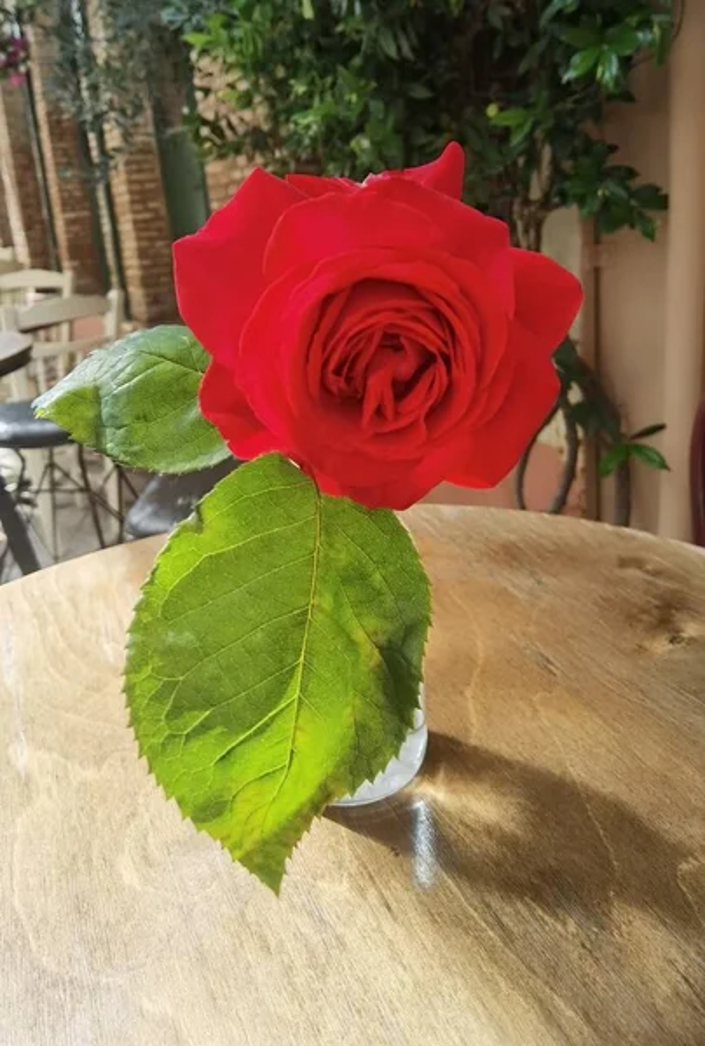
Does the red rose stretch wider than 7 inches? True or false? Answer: false
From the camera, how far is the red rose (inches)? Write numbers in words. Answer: thirteen inches
